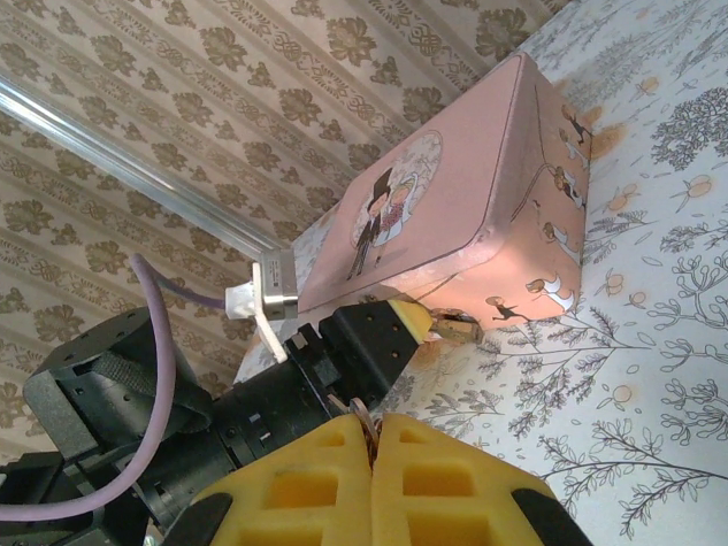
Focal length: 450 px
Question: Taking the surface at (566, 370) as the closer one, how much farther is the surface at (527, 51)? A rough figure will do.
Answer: approx. 0.26 meters

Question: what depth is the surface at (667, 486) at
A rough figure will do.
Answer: approx. 0.19 meters

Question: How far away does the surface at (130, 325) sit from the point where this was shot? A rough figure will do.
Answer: approx. 0.23 meters

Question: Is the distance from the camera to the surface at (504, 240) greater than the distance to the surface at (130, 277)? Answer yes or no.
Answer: no

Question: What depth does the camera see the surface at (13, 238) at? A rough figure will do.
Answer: approx. 0.74 meters

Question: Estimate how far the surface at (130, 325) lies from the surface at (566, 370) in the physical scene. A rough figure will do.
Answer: approx. 0.24 meters

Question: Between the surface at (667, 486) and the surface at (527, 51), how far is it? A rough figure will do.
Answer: approx. 0.48 meters

